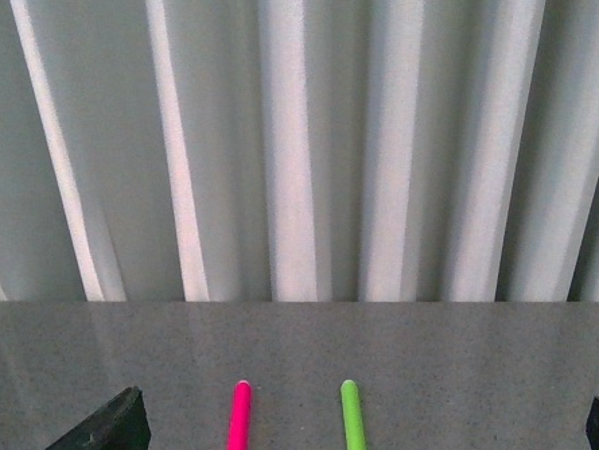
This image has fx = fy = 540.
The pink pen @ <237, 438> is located three hundred sixty-nine millimetres from the end effector's fingertips.
